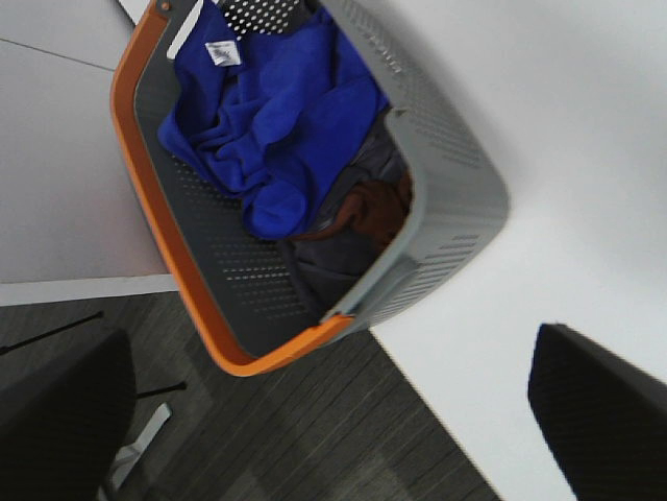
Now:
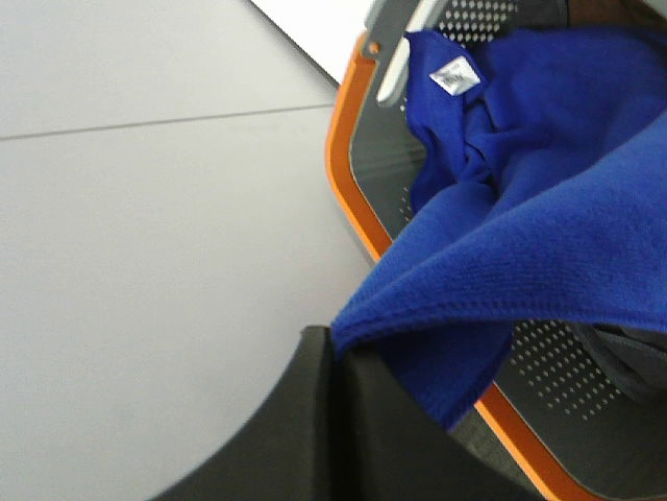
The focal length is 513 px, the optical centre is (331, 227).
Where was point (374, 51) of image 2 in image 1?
[165, 8]
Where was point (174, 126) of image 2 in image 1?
out of view
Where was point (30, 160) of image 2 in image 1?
out of view
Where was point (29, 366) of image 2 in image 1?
out of view
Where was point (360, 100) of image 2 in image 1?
[150, 49]
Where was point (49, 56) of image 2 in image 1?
out of view
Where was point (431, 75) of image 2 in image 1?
[207, 44]
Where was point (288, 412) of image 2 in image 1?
on the gripper
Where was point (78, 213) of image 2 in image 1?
out of view
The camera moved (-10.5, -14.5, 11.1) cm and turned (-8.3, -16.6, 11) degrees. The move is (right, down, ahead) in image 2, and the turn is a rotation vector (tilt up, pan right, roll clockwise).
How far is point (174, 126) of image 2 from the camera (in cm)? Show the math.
Same point in image 1: out of view, so can't triangulate
Depth by eye ~ 65.2 cm
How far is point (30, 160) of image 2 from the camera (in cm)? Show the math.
Same point in image 1: out of view, so can't triangulate
Depth by eye ~ 55.0 cm
